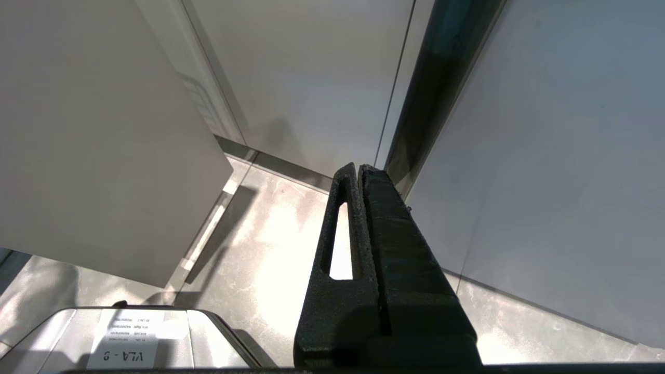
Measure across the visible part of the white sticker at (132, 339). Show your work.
Actual size ~ 9.7 cm
Edges: (94, 339), (158, 339)
Size in pixels = 158 - 94 = 64 px
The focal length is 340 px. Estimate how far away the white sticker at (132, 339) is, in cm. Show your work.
Distance from the camera = focal length * actual size / size in pixels = 340 * 9.7 / 64 = 51.5 cm
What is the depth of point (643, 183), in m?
0.305
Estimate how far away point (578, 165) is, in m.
0.320
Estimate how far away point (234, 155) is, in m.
0.906
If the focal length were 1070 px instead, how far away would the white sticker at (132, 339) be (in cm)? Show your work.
Distance from the camera = focal length * actual size / size in pixels = 1070 * 9.7 / 64 = 162.2 cm
